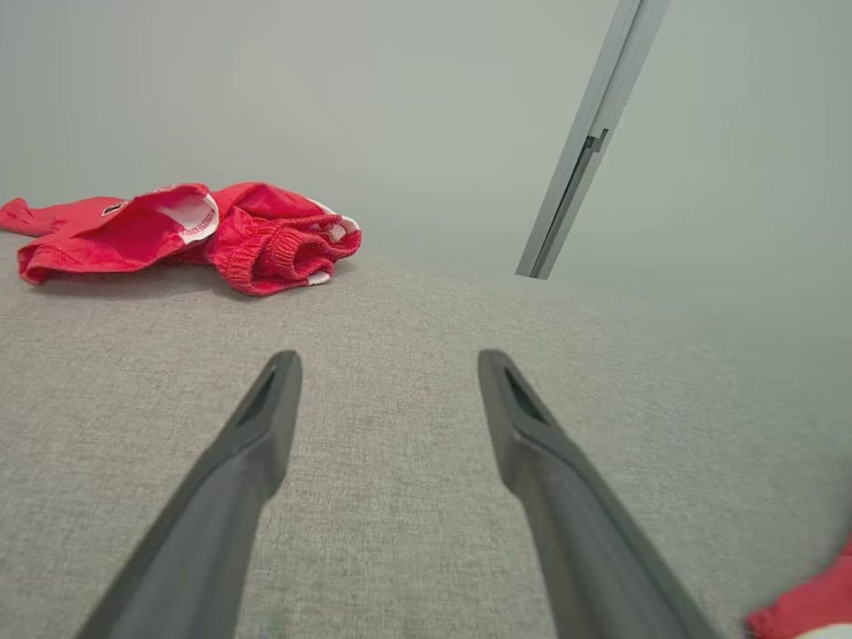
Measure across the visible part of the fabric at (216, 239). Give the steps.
Actual span ≈ 23.9 cm
Opposite edges: (35, 239), (360, 239)
Span in pixels = 360 − 35 = 325 px
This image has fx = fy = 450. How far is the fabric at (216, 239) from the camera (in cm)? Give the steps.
Depth = focal length × actual span / span in pixels = 450 × 23.9 / 325 = 33.1 cm
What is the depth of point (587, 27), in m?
0.613
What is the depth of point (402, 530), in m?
0.193
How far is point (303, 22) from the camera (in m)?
0.593
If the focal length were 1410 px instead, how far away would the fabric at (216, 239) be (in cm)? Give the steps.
Depth = focal length × actual span / span in pixels = 1410 × 23.9 / 325 = 103.7 cm
